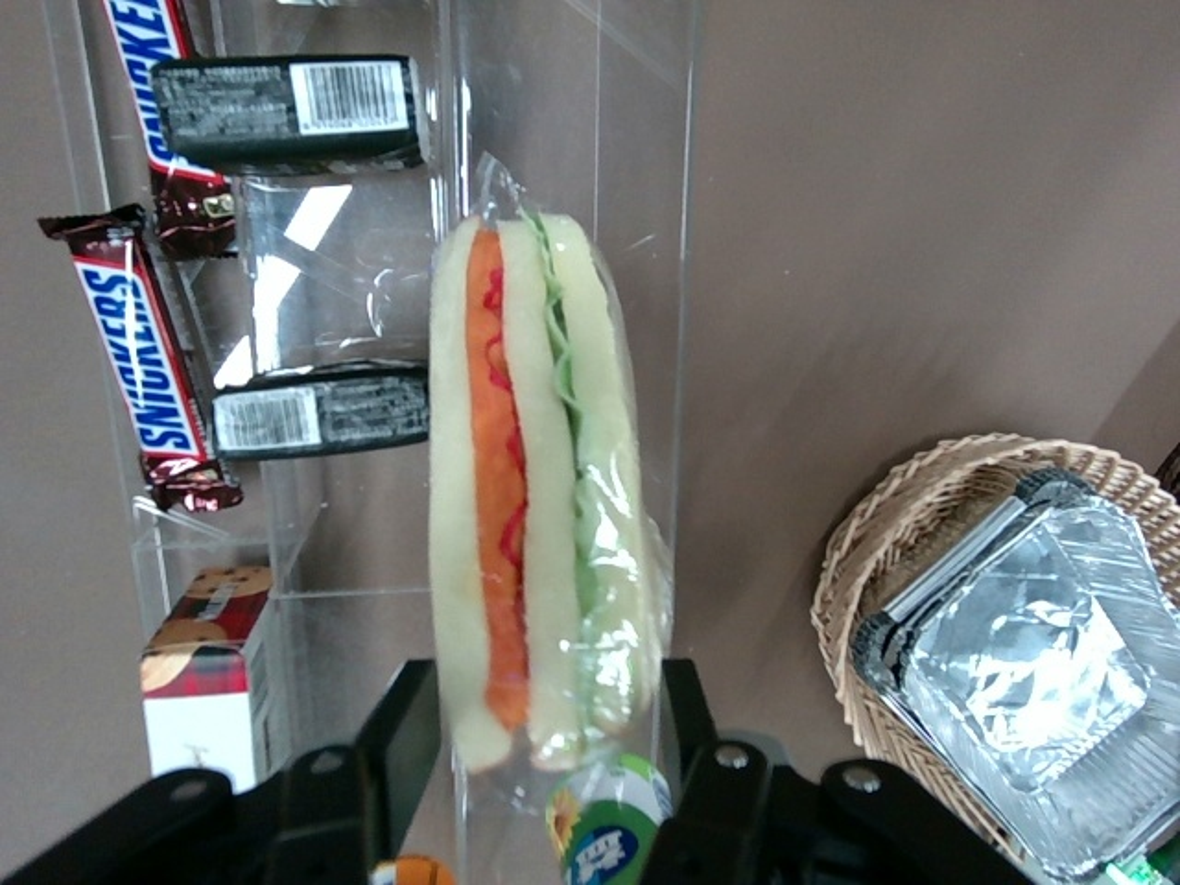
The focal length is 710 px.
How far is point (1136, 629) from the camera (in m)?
0.432
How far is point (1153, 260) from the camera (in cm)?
43.5
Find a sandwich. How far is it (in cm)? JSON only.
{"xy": [546, 576], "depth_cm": 16.6}
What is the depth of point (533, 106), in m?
0.355
